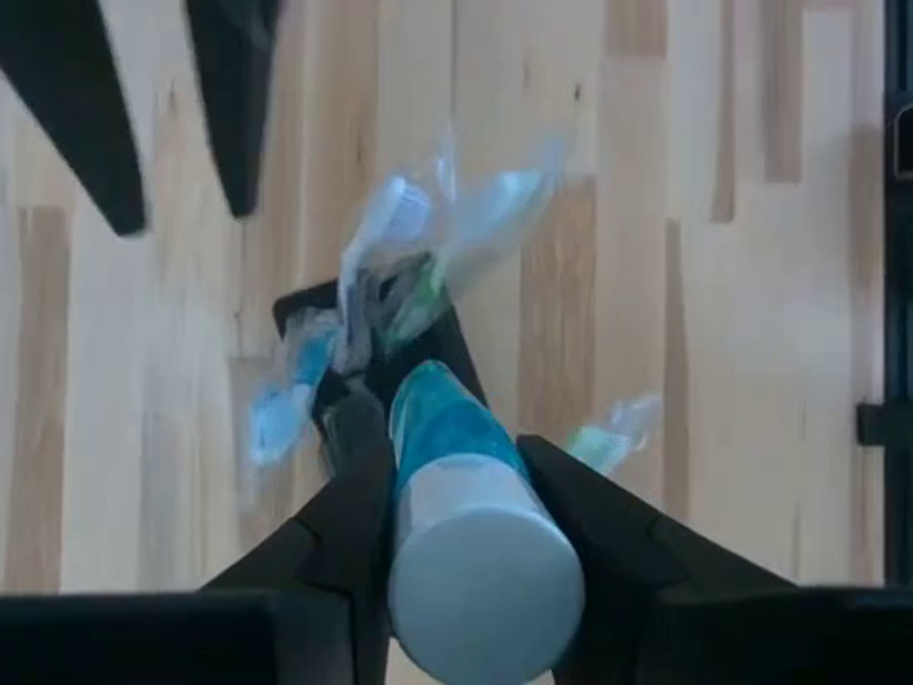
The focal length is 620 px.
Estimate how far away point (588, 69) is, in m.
0.373
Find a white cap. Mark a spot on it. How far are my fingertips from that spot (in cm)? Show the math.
Where the fingertips would meet: pixel (460, 456), depth ≈ 11.0 cm
White cap: pixel (485, 598), depth ≈ 6.9 cm
Forward = object depth − fingertip depth = 6.9 − 11.0 = -4.1 cm
Right of the fingertips ≈ -0.1 cm
Down from the fingertips ≈ 0.9 cm
Straight-line distance = √(forward² + right² + down²) = √((-4.1)² + (-0.1)² + 0.9²) = 4.2 cm
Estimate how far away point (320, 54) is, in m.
0.364
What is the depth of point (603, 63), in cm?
37.4
